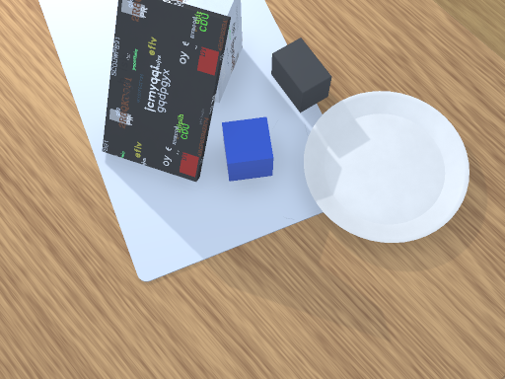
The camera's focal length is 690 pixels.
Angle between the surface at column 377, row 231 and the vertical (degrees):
64
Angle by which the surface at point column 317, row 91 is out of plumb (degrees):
1
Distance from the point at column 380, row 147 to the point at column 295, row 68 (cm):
14.6
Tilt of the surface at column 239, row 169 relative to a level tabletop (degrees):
90
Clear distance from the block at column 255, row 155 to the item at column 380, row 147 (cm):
3.9
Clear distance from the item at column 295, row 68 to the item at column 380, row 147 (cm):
2.0
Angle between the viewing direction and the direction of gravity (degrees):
21
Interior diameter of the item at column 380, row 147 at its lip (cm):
19.9
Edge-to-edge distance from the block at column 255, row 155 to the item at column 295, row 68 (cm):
5.6
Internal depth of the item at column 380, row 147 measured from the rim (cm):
1.2
